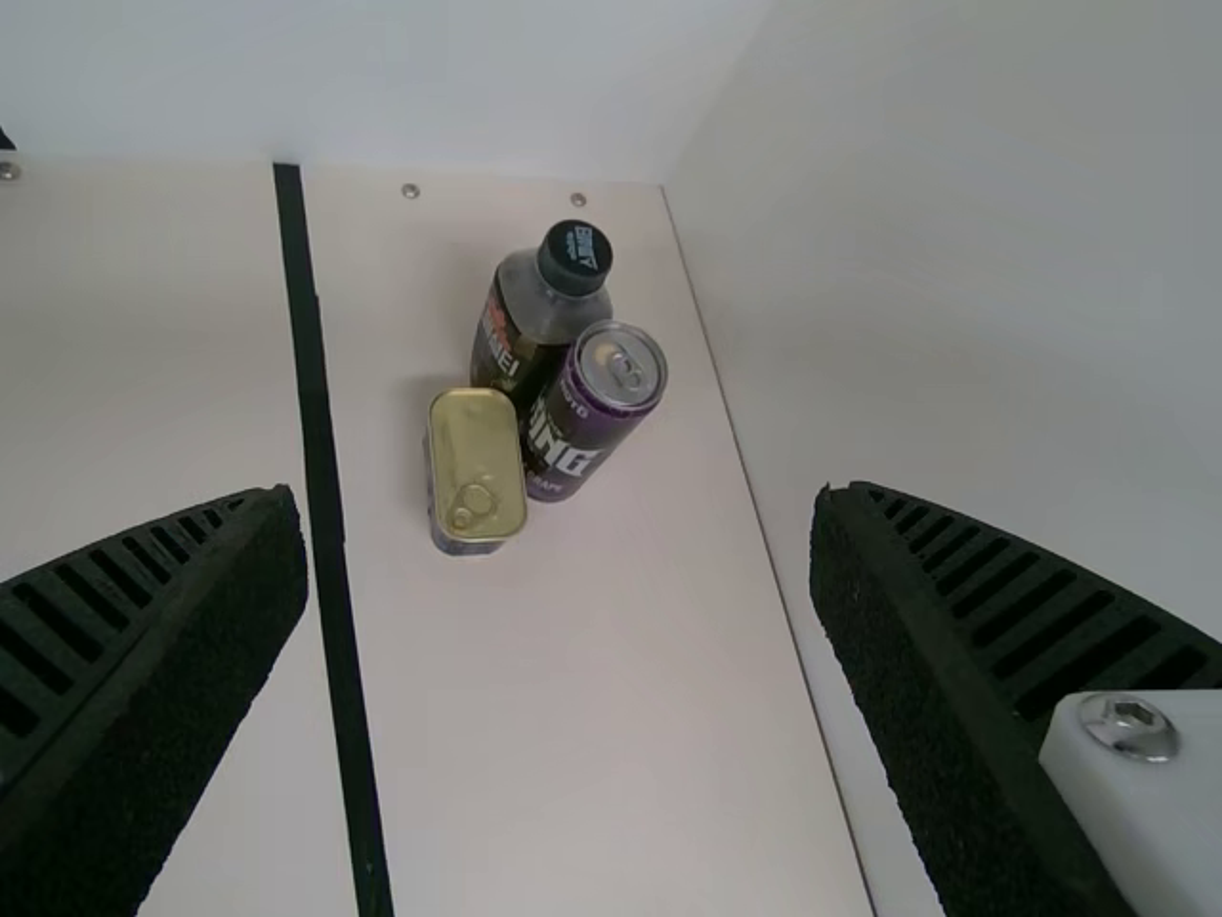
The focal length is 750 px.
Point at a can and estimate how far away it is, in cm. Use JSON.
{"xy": [608, 386], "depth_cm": 39.9}
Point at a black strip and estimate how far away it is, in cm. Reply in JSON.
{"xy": [371, 877], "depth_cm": 40.5}
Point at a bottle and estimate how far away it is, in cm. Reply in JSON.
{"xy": [545, 297], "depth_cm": 42.3}
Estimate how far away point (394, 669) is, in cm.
44.9
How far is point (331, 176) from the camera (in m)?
0.561
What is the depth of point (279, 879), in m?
0.390
